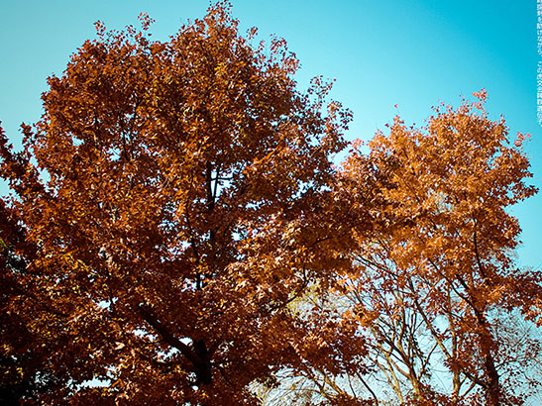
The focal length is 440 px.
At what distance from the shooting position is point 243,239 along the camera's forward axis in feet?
25.9

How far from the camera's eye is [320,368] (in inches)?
310

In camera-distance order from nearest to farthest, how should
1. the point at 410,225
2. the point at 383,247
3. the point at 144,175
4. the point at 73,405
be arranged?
the point at 73,405
the point at 144,175
the point at 410,225
the point at 383,247

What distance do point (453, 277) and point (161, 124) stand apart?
22.4ft

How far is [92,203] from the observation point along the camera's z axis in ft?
21.4

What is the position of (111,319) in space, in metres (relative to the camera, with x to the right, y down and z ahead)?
(-2.26, 1.67, 6.36)

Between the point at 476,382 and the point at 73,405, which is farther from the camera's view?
the point at 476,382

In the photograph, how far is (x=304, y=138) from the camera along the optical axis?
8603 millimetres

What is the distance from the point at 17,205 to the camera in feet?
25.0

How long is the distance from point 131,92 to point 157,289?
4.30 m

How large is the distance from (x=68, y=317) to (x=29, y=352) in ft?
4.14

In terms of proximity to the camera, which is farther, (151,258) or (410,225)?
(410,225)

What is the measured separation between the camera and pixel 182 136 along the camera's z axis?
8082 millimetres

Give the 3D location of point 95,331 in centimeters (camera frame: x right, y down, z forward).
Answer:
(-246, 181, 628)

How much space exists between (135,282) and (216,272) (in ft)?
5.72

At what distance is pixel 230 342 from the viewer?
7418mm

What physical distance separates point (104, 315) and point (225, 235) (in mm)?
2601

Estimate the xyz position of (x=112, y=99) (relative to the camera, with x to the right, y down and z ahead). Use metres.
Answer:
(-2.95, -1.93, 8.56)

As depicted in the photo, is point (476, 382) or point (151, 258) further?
point (476, 382)

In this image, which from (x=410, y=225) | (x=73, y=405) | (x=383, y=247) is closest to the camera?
(x=73, y=405)

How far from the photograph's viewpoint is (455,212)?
911 centimetres

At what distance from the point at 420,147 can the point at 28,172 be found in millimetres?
8109

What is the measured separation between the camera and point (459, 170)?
949 cm
